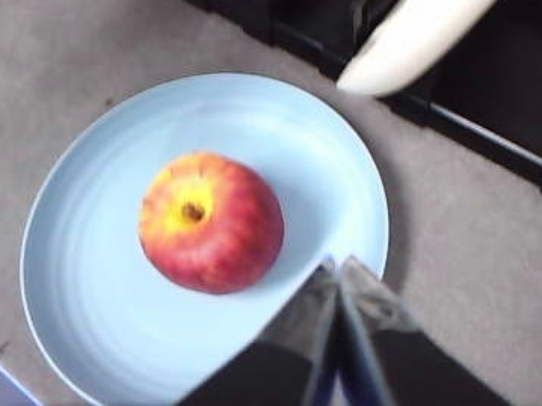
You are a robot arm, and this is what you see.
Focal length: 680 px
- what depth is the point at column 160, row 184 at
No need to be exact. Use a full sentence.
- In camera coordinates, the point at column 160, row 184 has a depth of 0.34m.
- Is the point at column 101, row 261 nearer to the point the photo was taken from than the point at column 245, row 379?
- no
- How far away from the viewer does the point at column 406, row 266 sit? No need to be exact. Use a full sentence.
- The point at column 406, row 266 appears at a camera distance of 0.37m.
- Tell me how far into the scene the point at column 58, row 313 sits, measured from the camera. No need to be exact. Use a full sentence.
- The estimated depth of the point at column 58, row 313 from the camera is 0.38m.
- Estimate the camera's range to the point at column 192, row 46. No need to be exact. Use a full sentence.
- The camera is separated from the point at column 192, row 46 by 0.45m.
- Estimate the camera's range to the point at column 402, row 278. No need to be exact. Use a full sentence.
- The point at column 402, row 278 appears at a camera distance of 0.37m.
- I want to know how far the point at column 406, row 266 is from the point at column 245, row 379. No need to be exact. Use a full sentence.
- distance from the point at column 406, row 266 to the point at column 245, row 379 is roughly 0.29m
